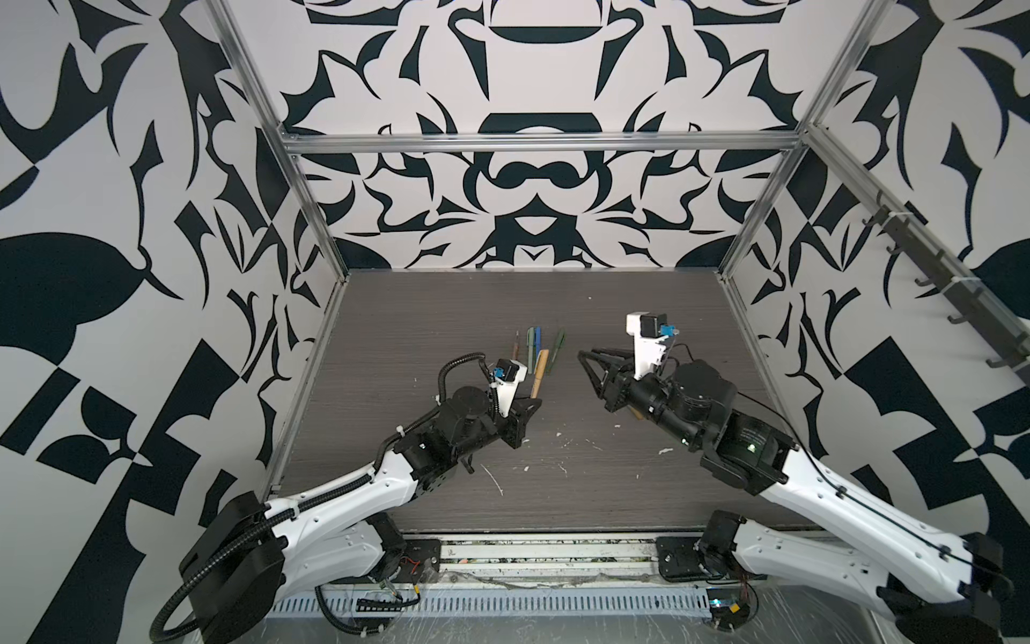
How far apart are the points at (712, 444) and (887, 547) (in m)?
0.184
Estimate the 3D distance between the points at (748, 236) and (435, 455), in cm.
106.5
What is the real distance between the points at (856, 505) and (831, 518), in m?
0.029
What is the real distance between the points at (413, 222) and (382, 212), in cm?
8.8
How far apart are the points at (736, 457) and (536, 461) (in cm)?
47.4
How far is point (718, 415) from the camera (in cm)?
47.1
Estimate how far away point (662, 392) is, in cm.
55.1
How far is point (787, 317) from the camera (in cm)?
101.7
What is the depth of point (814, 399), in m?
0.921
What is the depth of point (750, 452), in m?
0.480
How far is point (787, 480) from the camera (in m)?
0.459
